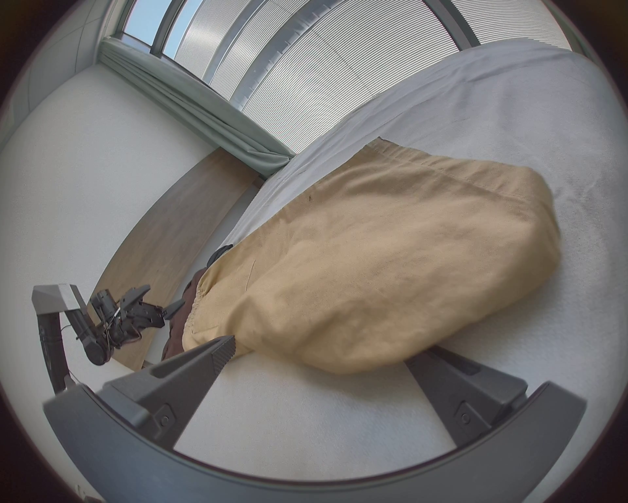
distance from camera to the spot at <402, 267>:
6.8 centimeters
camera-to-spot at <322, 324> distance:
7.7 centimeters
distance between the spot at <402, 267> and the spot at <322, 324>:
4.4 centimeters
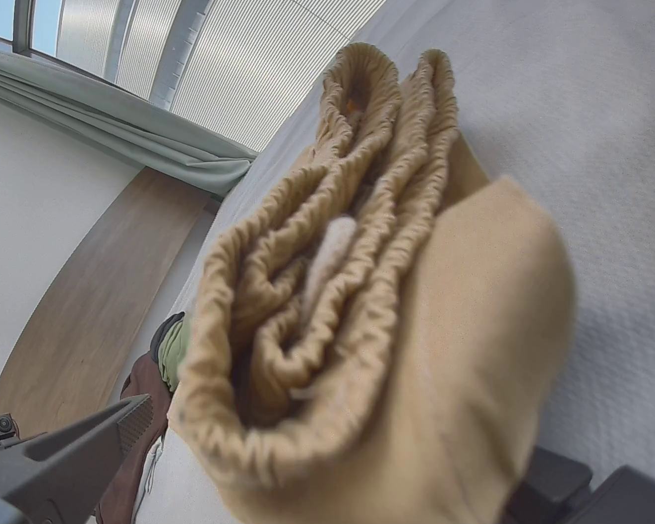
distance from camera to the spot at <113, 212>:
86.4 centimeters
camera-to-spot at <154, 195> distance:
102.8 centimeters
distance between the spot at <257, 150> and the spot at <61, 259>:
99.0 centimeters
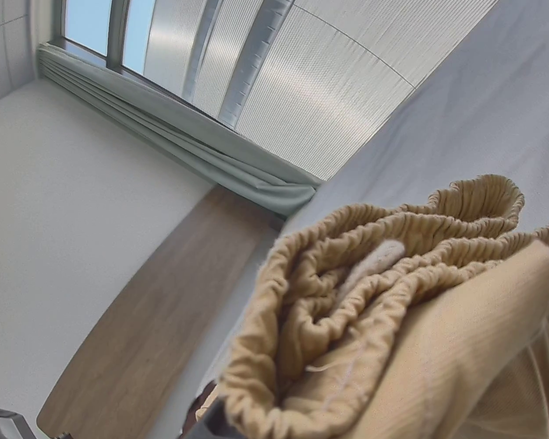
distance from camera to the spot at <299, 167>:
114.8 centimeters
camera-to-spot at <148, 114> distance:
114.7 centimeters
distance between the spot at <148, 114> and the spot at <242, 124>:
56.8 centimeters
